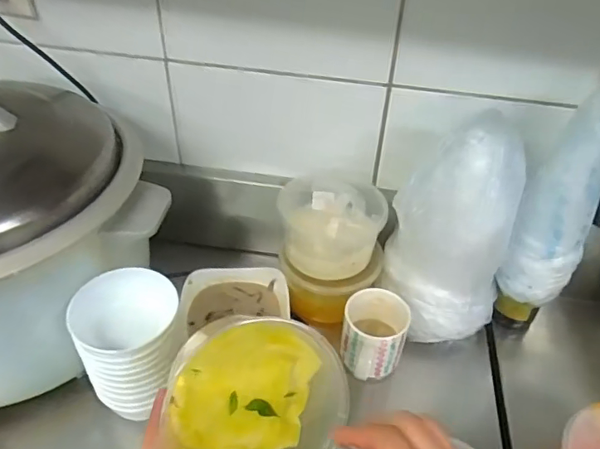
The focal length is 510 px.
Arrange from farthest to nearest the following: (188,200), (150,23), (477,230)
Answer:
(188,200) → (150,23) → (477,230)

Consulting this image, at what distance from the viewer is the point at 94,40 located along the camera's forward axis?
27.06 inches

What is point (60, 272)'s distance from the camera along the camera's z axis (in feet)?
1.905

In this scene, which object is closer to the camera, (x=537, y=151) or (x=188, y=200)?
(x=537, y=151)

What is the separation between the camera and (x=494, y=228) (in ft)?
1.902

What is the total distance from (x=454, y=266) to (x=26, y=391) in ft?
1.753

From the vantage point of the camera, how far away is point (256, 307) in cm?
72.9

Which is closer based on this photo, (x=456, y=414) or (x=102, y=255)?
(x=102, y=255)

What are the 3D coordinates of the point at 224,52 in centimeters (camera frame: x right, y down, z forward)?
(-10.8, -24.7, 73.6)

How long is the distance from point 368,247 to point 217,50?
35.3 centimetres

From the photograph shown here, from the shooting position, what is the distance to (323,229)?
27.04 inches

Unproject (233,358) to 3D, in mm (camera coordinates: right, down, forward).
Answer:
(-60, 122, 467)

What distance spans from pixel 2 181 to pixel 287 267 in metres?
0.354

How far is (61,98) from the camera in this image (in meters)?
0.650

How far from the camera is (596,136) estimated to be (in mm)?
536

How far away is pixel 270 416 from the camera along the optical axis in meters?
0.486

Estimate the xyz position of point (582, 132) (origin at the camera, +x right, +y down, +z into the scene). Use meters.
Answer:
(0.314, -0.103, 0.549)

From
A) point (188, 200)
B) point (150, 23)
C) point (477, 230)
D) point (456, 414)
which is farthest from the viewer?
point (188, 200)

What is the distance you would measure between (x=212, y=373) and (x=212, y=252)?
0.476 metres

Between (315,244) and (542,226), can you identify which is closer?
(542,226)

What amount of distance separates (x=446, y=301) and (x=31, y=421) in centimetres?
54.4

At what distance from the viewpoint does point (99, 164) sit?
1.833ft

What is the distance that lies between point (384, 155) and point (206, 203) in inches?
16.80
